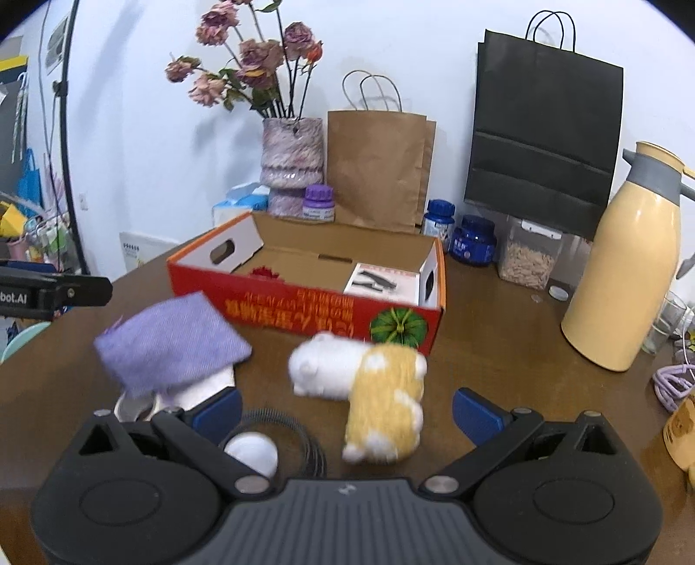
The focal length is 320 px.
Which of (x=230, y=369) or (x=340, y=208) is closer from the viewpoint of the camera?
(x=230, y=369)

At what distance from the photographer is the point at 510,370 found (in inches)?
13.59

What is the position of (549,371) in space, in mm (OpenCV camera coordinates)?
(253, 72, 345)

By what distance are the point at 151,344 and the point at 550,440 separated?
1.013ft

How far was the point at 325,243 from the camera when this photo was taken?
54.0 centimetres

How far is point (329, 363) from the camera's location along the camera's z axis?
270 millimetres

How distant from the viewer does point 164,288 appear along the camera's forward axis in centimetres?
43.9

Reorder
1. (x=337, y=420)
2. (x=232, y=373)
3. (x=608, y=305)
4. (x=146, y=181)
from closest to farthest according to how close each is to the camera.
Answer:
(x=337, y=420), (x=232, y=373), (x=608, y=305), (x=146, y=181)

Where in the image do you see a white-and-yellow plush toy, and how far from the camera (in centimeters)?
[373,386], 24.3 centimeters

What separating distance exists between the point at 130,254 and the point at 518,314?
139.0 cm

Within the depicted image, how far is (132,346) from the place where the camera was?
25.0cm

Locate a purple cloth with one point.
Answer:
(173,342)

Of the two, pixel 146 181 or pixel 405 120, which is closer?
pixel 405 120

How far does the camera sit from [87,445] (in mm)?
58

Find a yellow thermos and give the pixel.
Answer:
[625,270]

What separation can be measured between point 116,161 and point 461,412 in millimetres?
1406

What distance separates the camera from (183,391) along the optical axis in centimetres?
25.6

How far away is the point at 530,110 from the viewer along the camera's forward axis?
15.13 inches

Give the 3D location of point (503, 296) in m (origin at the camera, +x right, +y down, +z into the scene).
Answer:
(0.261, -0.030, 0.499)

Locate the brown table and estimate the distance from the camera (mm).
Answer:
(498, 331), 410 mm

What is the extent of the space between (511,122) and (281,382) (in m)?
0.513

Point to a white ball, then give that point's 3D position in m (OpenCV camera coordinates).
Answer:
(252, 452), at (-0.072, 0.103, 0.219)
